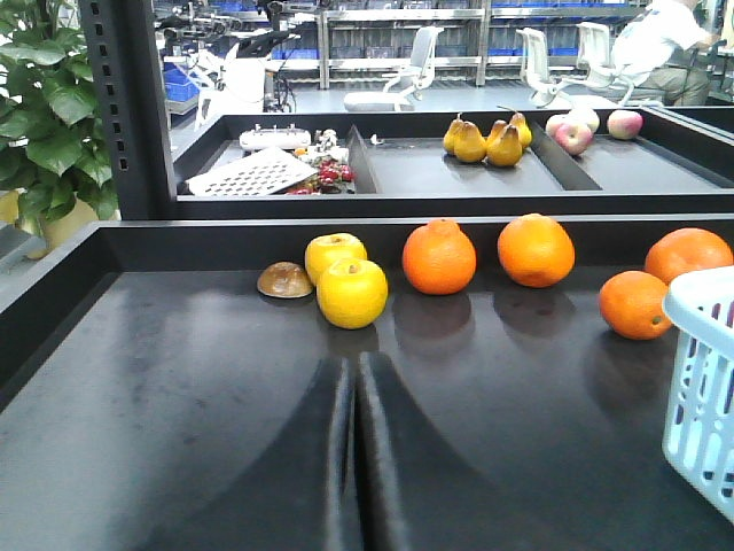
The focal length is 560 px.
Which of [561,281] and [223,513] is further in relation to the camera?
[561,281]

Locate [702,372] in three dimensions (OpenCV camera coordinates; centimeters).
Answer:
(23.9, 8.2, 38.6)

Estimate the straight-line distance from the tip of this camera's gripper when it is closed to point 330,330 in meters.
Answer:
0.527

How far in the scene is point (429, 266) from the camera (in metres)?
0.687

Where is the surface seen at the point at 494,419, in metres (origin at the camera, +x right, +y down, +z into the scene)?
(0.126, 0.149, 0.500)

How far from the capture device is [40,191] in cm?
211.2

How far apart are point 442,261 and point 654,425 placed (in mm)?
281

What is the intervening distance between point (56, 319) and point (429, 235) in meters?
0.444

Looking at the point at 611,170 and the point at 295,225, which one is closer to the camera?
the point at 295,225

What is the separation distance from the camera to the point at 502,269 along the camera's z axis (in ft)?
2.580

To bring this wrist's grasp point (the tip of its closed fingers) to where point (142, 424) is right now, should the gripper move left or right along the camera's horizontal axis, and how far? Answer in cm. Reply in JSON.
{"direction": "left", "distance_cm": 18.3}

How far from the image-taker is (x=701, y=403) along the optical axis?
39.2 centimetres

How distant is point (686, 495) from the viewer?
1.378ft

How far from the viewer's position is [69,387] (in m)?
0.547

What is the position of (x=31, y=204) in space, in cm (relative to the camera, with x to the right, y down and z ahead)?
(-118.6, -17.3, 210.4)

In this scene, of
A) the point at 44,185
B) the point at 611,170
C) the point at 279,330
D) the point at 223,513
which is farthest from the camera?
the point at 44,185

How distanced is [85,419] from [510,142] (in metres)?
0.997

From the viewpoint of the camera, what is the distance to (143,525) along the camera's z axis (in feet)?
1.311

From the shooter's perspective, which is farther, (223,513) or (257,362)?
(257,362)

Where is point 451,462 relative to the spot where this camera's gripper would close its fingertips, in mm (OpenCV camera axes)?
(13, -1, -43)

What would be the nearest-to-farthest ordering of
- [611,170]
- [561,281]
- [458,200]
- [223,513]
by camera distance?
[223,513]
[561,281]
[458,200]
[611,170]

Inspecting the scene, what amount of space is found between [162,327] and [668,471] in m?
0.515

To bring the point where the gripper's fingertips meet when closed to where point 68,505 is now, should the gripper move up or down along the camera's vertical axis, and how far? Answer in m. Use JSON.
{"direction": "down", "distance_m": 0.155}

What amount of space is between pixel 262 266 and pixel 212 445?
0.352 metres

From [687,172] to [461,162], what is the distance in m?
0.463

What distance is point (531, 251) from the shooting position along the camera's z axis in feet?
2.276

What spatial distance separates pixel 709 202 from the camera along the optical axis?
0.869m
